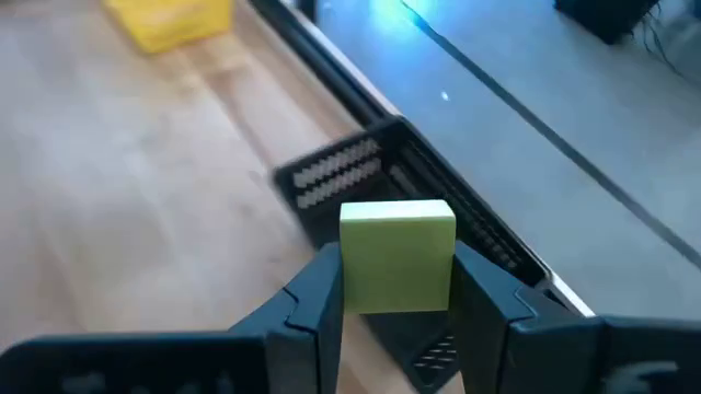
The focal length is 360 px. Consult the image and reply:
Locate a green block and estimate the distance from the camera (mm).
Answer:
(397, 254), 99 mm

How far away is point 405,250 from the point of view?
0.098 meters

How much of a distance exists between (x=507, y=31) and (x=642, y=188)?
1.170m

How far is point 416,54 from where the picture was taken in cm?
187.0

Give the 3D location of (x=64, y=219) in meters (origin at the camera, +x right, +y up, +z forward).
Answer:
(-0.206, -0.015, 0.246)

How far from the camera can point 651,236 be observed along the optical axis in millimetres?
1473

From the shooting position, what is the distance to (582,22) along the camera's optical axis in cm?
233.0

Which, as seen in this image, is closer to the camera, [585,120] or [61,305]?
[61,305]

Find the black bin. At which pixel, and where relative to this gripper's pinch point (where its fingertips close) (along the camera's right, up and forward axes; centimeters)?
(378,176), offset (0.7, 3.7, 18.8)

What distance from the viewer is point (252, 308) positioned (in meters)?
0.235

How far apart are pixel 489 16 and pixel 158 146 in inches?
94.05

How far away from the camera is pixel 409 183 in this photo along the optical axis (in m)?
0.283

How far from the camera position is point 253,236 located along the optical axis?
0.856ft

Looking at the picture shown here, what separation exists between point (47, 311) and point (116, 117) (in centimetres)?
16.1

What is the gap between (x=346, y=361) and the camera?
22.6 centimetres

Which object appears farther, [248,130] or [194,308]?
[248,130]

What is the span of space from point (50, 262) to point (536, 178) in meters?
1.642

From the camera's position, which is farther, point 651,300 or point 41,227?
point 651,300

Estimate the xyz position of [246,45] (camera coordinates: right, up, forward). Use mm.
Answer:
(-116, 160, 370)
